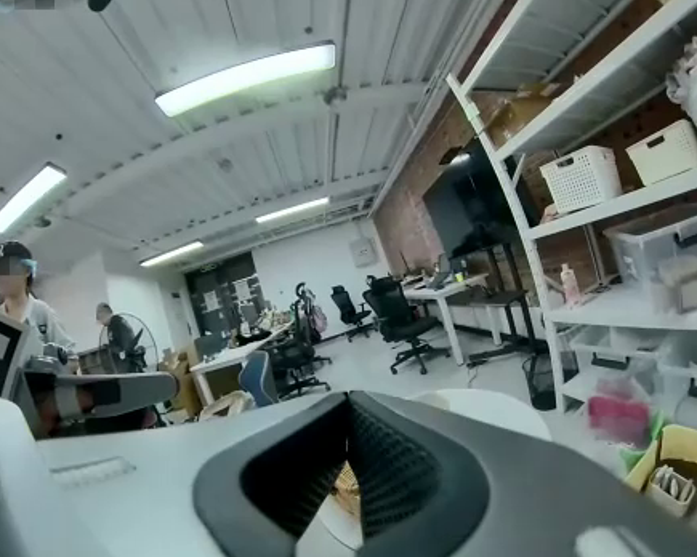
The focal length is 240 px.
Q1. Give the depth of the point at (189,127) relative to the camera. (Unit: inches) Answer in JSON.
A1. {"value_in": 69.2}

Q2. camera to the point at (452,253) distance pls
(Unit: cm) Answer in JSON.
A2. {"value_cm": 211.6}

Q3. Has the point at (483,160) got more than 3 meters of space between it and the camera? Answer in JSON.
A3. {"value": false}

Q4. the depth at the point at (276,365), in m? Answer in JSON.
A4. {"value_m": 2.436}

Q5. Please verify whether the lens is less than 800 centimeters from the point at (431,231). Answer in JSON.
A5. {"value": true}

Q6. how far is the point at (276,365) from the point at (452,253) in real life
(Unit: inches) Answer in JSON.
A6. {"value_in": 82.0}

